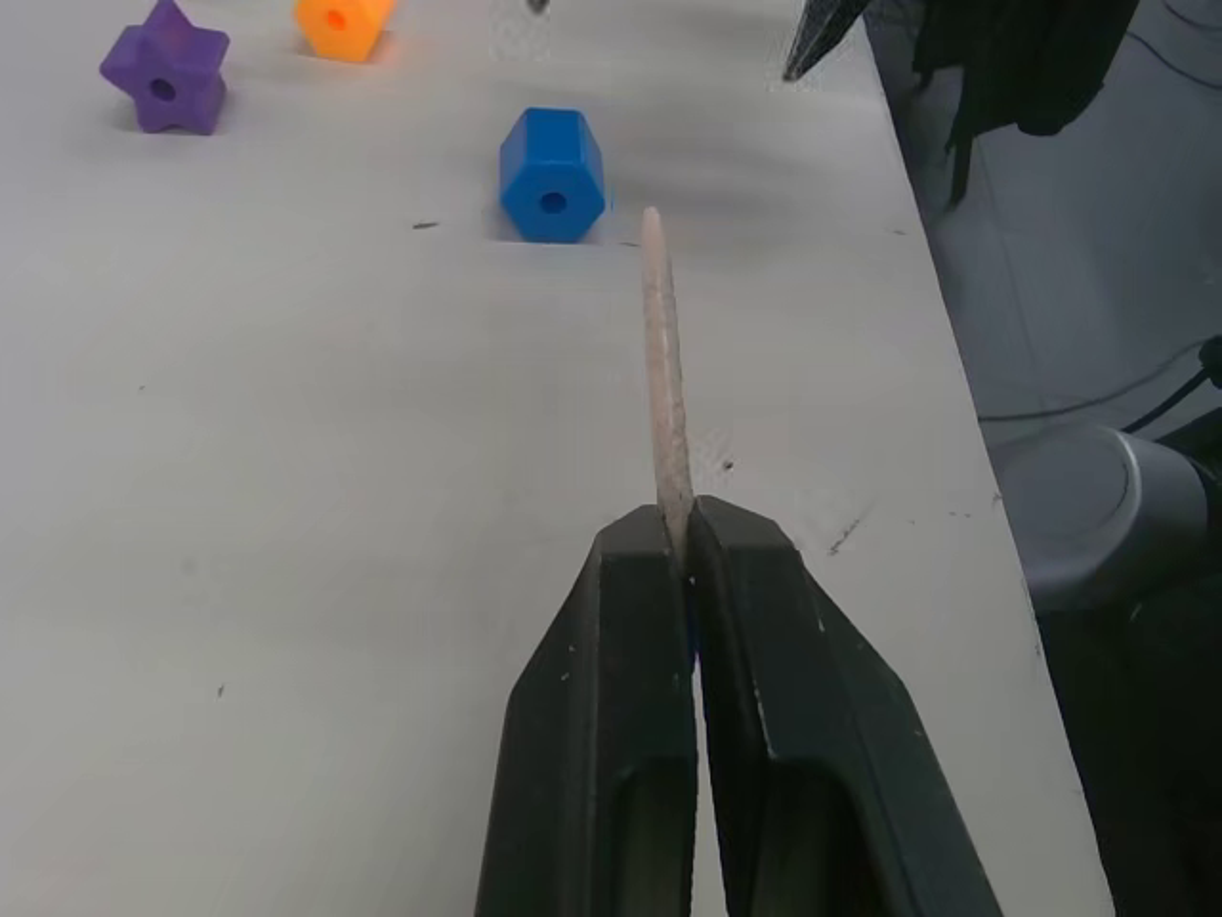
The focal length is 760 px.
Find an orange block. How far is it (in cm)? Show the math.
Pixel: (340, 29)
Opposite edges: (302, 31), (380, 31)
Size in the image = 380 - 302 = 78 px
Actual size ≈ 3.0 cm
Distance = focal length · actual size / size in the image = 760 · 3.0 / 78 = 29.2 cm
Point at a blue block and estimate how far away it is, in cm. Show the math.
Pixel: (554, 201)
Opposite edges: (552, 109), (552, 241)
Size in the image = 241 - 109 = 132 px
Actual size ≈ 4.0 cm
Distance = focal length · actual size / size in the image = 760 · 4.0 / 132 = 23.0 cm
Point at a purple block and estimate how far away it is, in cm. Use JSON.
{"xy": [163, 62], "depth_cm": 22.8}
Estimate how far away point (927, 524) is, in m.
0.183
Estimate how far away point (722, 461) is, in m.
0.188
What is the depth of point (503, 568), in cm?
16.3
